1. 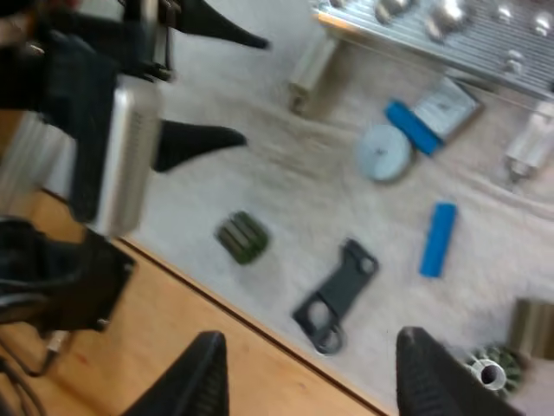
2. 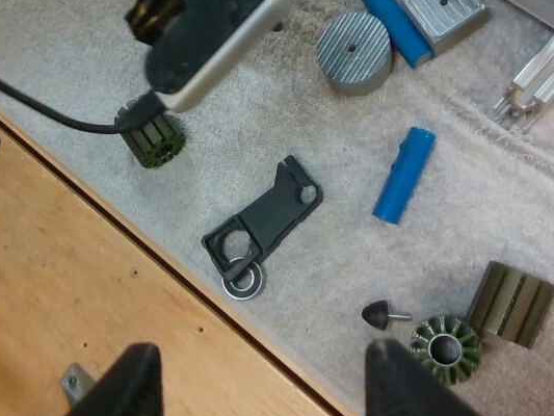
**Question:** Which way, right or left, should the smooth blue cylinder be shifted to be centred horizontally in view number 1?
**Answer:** left

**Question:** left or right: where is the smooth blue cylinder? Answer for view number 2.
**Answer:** right

